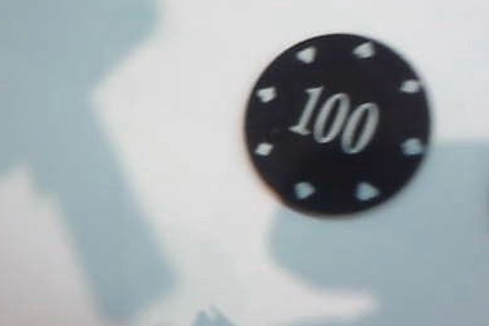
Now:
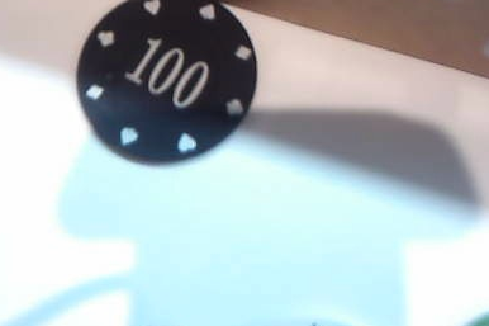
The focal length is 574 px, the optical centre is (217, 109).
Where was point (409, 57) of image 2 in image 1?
out of view
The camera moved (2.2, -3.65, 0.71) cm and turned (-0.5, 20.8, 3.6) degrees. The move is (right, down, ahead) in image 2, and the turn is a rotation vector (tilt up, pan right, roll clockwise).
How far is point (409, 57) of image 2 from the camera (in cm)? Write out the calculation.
Same point in image 1: out of view, so can't triangulate
Depth ≈ 12.2 cm
